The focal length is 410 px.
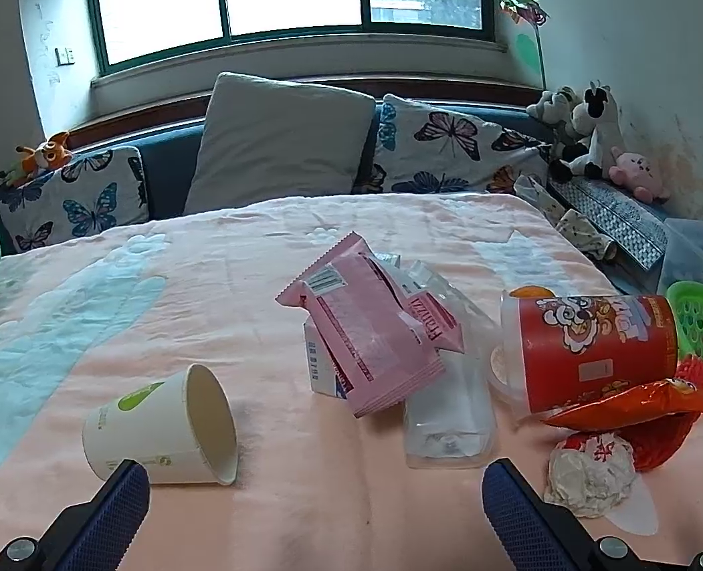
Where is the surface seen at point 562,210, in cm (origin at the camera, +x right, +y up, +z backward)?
(65.5, 25.1, -114.9)

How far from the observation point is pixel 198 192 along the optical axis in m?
1.164

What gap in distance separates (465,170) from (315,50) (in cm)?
101.3

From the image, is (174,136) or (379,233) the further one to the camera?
(174,136)

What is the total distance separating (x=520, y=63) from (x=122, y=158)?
169.9 centimetres

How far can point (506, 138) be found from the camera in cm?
121.6

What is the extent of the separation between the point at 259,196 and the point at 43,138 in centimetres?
93.4

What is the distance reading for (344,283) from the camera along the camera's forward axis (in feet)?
0.829

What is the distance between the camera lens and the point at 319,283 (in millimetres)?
253

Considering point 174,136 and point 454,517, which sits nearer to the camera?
point 454,517

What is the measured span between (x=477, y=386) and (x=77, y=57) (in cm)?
208.0

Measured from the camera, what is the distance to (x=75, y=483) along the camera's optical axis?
0.702 ft

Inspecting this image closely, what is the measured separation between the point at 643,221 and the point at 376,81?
1072 millimetres

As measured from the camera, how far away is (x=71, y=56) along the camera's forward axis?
1321mm

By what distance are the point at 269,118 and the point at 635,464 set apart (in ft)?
3.864

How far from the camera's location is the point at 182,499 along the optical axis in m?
0.209

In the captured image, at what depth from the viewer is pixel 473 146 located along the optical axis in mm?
1193

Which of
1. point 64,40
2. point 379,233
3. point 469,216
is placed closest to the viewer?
point 379,233

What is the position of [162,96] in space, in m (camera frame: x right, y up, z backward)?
(-0.843, 0.921, -1.645)

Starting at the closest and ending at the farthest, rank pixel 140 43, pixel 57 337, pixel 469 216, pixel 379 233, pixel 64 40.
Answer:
1. pixel 57 337
2. pixel 379 233
3. pixel 469 216
4. pixel 64 40
5. pixel 140 43

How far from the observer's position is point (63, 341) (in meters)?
0.352

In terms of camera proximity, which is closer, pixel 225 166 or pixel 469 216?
pixel 469 216

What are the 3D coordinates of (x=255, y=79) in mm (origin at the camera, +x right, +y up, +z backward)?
(-274, 646, -1136)
